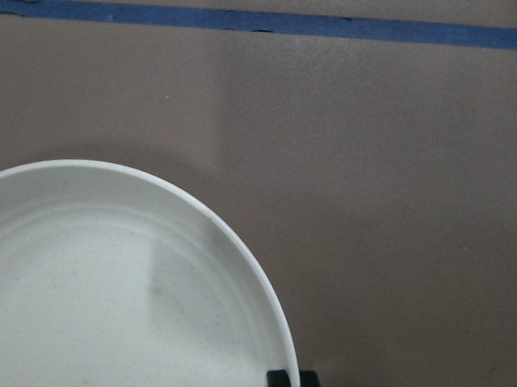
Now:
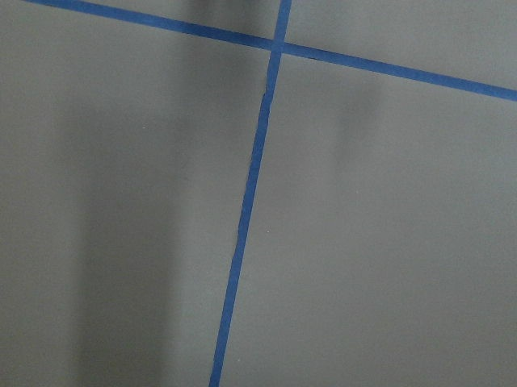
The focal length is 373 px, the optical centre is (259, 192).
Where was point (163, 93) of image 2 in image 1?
[497, 176]
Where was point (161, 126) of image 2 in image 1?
[497, 245]
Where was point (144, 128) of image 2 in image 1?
[461, 251]
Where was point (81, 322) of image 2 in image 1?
out of view
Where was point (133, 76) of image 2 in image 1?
[433, 149]
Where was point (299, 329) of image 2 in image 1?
out of view
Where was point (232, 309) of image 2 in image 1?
out of view
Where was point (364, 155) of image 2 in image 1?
out of view
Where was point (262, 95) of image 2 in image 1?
out of view
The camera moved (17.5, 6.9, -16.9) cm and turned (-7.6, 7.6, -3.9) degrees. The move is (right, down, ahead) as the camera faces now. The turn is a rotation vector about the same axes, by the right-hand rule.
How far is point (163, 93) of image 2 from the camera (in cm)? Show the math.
Match in image 1: (497, 176)
Lens distortion: small
With the camera's turn undone = (497, 176) rotated by (7.6, -7.6, 3.9) degrees = (437, 143)
Disparity in x = 437 - 163 = 274 px
Pixels from centre = 437 - 259 = 178 px
Depth = (focal length * move right - pixels from centre * move ahead) / disparity = (373 * 17.5 - 178 * (-16.9)) / 274 = (6527.5 - (-3008.2)) / 274 = 9535.7 / 274 = 34.8 cm
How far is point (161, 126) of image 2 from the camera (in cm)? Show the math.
Match in image 1: (497, 245)
Lens distortion: small
With the camera's turn undone = (497, 245) rotated by (7.6, -7.6, 3.9) degrees = (428, 206)
Disparity in x = 428 - 161 = 267 px
Pixels from centre = 428 - 259 = 169 px
Depth = (focal length * move right - pixels from centre * move ahead) / disparity = (373 * 17.5 - 169 * (-16.9)) / 267 = (6527.5 - (-2856.1)) / 267 = 9383.6 / 267 = 35.1 cm
